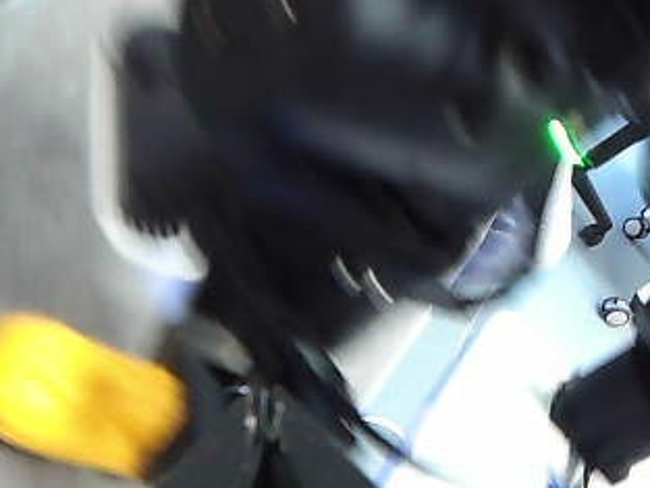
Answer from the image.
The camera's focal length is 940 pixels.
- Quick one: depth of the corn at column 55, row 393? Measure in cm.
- 31.4 centimeters
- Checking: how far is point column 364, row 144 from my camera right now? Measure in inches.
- 8.0 inches
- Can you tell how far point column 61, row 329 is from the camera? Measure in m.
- 0.324 meters
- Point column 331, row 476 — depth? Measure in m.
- 0.102 meters
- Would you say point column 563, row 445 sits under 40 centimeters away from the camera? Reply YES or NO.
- NO
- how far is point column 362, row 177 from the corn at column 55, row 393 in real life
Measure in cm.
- 15.5 centimeters
